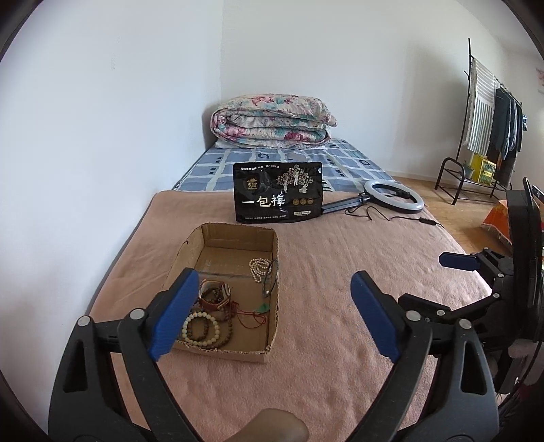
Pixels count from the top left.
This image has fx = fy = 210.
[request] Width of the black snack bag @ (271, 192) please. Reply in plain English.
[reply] 15 centimeters wide.
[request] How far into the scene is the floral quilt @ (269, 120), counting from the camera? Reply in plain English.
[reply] 113 centimeters or so.
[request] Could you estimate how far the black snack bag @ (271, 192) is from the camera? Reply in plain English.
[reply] The black snack bag @ (271, 192) sits about 53 centimeters away.
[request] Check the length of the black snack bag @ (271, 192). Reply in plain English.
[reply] 23 centimeters or so.
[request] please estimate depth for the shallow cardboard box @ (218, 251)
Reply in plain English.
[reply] Estimated at 44 centimeters.
